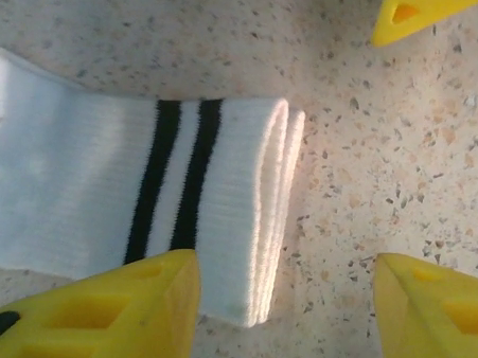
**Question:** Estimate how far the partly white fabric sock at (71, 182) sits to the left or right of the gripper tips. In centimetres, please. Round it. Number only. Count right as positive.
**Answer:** -9

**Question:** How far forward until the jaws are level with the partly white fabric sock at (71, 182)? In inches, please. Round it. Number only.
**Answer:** 3

